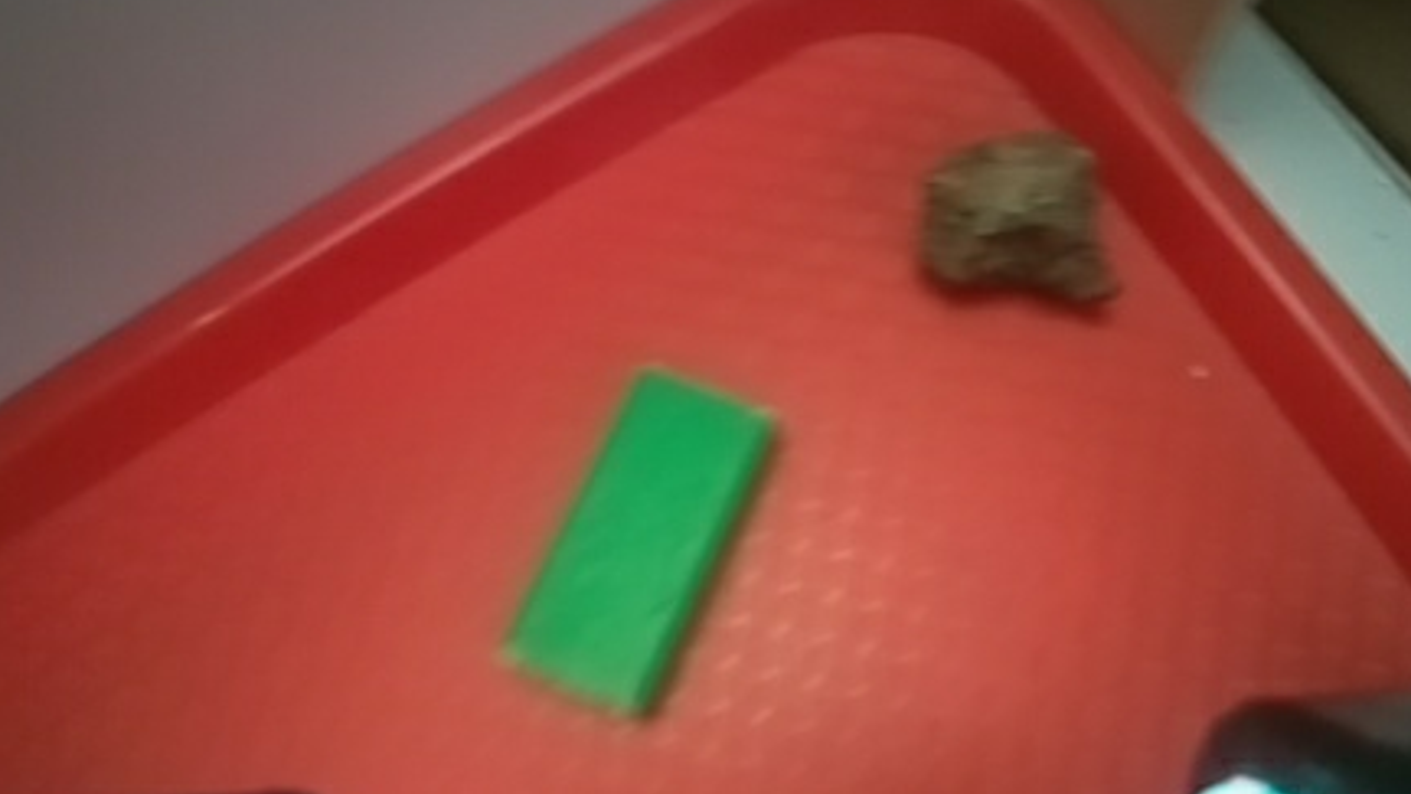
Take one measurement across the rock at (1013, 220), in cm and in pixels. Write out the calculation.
Real span ≈ 3.4 cm
Endpoints: (919, 220), (1099, 220)
Apparent span = 1099 - 919 = 180 px
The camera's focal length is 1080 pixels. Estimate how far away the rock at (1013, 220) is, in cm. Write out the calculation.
Depth = focal length × real span / apparent span = 1080 × 3.4 / 180 = 20.4 cm
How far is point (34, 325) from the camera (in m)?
0.204
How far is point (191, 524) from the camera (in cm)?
21.7
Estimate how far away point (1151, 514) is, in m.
0.209
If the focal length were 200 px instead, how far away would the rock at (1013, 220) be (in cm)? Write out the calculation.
Depth = focal length × real span / apparent span = 200 × 3.4 / 180 = 3.8 cm
